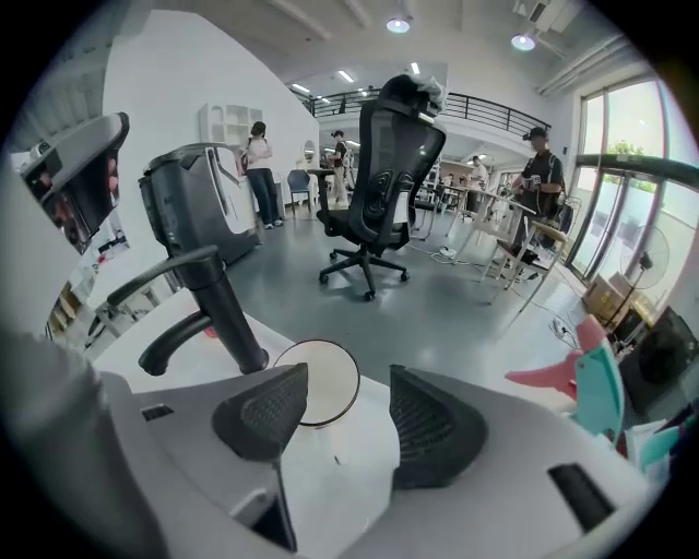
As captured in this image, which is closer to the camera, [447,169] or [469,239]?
[469,239]

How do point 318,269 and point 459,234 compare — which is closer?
point 318,269

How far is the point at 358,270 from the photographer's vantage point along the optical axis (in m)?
1.342

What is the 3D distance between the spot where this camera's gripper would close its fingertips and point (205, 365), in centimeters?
27.0

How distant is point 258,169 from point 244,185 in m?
0.281

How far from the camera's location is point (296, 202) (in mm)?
3384

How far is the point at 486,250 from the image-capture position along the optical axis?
199.8cm

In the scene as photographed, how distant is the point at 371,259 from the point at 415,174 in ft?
2.172

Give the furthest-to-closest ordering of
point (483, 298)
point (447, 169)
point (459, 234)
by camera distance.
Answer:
point (447, 169)
point (459, 234)
point (483, 298)

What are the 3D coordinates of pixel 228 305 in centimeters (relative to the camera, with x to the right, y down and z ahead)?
(-13.1, 2.2, 15.4)

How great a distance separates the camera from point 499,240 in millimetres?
1079

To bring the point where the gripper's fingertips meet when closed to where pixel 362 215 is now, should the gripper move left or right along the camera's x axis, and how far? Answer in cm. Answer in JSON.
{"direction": "right", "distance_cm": 6.6}

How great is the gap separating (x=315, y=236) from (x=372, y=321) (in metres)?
1.376

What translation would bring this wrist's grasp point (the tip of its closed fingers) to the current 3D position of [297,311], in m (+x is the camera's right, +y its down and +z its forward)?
(-0.305, 0.107, 0.840)

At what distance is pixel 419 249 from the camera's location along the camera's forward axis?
70.40 inches

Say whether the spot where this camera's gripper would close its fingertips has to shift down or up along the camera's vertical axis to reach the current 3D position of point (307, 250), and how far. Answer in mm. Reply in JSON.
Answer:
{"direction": "up", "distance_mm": 394}

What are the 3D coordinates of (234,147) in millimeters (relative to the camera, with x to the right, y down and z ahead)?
(-1614, -1911, 1613)

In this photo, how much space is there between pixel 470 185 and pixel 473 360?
438.6 centimetres

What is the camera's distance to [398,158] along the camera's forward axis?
0.645 metres

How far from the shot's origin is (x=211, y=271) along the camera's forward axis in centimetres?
12.8

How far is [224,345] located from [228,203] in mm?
1492

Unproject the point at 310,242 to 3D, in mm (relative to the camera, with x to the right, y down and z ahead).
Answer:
(-431, -458, 1742)

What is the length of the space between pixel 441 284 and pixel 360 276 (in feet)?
2.212

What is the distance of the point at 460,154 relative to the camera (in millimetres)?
3909

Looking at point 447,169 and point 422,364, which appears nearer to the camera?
point 422,364

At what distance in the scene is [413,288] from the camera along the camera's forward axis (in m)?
1.193

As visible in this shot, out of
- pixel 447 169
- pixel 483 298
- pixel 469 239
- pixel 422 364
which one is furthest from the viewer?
pixel 447 169
